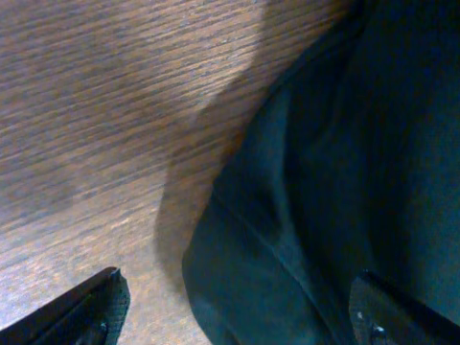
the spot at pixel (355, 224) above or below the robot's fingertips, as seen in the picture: Above
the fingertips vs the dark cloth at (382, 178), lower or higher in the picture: Lower
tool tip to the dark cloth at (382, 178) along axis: 0.022 meters
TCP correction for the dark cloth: Right: 0.048 meters; up: 0.026 meters
